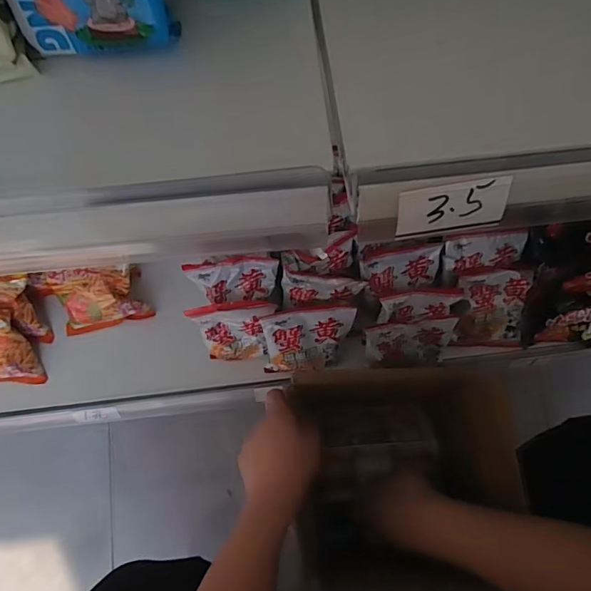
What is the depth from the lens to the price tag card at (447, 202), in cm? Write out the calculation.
Edges: (397, 214), (508, 198)
Physical size across the line of sight ≈ 7.2 cm
Size in the image = √((508 - 397)² + (214 - 198)²) = 112 px
Focal length ≈ 470 px
Distance from the camera = focal length × physical size / size in the image = 470 × 7.2 / 112 = 30.2 cm
